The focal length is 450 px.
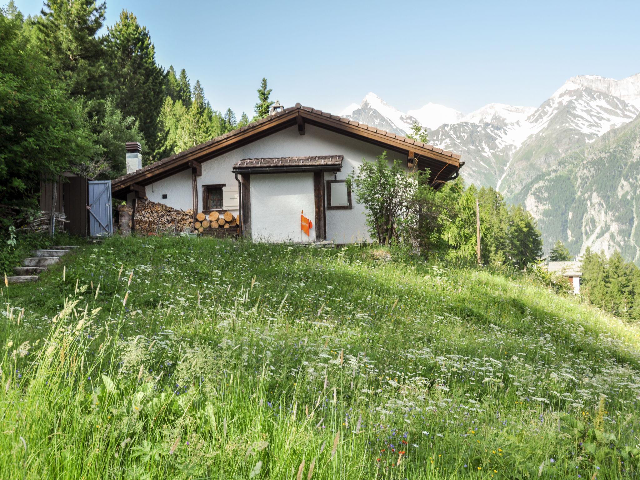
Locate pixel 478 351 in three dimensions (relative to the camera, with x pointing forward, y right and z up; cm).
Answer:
(709, 252, -177)

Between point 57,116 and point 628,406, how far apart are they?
15.8 metres

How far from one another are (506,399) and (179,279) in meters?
7.34

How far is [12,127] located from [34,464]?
530 inches

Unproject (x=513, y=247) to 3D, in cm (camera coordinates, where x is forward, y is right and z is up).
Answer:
(7750, 3358, -128)

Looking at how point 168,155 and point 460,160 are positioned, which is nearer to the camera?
point 460,160

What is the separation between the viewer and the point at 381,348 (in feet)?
20.0

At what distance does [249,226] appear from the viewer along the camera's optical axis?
1791 cm

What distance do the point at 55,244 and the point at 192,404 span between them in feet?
44.9

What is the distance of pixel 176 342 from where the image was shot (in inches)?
213

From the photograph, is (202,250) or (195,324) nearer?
(195,324)

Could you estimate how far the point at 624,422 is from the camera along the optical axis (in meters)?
4.16

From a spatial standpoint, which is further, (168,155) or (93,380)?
(168,155)

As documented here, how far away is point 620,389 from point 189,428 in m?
5.90

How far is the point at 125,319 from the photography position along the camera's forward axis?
6730 mm

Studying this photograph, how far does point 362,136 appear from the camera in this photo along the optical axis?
18.2 meters

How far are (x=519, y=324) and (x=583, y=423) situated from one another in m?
7.14

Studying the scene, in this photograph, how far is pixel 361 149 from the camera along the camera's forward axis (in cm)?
1884

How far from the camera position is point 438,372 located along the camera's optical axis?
18.8 feet

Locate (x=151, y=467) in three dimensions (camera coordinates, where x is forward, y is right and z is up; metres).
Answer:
(2.34, -0.89, -1.19)

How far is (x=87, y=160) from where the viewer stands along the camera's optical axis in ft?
61.0

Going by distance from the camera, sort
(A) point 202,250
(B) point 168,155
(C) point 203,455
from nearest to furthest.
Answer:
(C) point 203,455 → (A) point 202,250 → (B) point 168,155

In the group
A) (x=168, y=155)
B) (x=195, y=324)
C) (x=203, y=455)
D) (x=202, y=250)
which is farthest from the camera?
(x=168, y=155)
